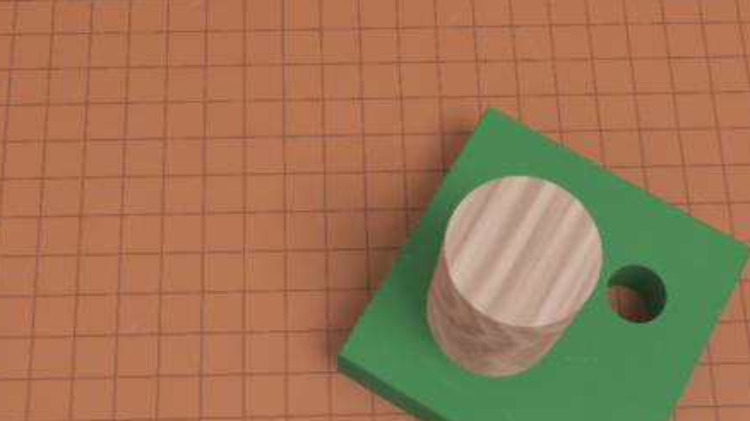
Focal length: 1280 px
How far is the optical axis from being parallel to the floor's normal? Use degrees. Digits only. 19
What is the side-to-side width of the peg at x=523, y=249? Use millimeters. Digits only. 42
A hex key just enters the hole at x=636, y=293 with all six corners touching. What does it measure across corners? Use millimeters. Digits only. 19
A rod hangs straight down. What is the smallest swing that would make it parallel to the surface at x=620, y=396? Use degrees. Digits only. 90
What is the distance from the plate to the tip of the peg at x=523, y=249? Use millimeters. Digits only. 63
